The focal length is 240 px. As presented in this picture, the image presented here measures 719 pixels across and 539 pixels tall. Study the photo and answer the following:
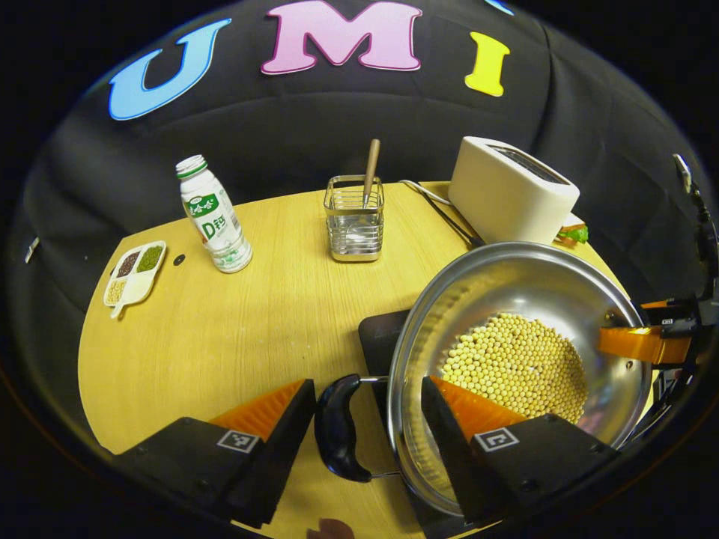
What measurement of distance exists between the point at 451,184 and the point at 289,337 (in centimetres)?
42.5

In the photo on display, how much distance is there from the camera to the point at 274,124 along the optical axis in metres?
0.439

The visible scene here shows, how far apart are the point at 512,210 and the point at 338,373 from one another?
0.324 metres

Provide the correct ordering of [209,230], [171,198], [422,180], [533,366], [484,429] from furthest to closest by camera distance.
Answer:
[422,180] → [171,198] → [209,230] → [533,366] → [484,429]

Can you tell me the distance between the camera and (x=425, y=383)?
12.7 centimetres

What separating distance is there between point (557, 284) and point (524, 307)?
0.156ft

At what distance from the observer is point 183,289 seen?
0.312m

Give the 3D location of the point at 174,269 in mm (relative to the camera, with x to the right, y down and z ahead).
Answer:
(-336, -2, 342)

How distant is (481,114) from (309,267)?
669 mm

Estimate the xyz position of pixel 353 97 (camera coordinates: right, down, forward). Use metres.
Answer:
(-0.015, -0.449, 0.417)

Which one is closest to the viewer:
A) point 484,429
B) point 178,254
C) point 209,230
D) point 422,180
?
point 484,429

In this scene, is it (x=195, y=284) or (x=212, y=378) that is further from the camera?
(x=195, y=284)

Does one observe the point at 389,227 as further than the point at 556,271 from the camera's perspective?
Yes

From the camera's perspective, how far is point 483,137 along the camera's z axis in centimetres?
54.7

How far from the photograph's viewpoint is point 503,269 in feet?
0.626

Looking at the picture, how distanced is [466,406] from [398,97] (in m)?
0.634

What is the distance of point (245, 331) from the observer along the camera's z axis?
265 millimetres

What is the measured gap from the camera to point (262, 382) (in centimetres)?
21.8

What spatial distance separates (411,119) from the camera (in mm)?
475

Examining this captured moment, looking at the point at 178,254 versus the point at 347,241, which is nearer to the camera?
the point at 347,241

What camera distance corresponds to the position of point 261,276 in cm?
33.0

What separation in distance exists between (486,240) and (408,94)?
436 mm

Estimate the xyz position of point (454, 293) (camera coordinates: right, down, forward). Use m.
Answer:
(0.076, 0.021, 0.179)
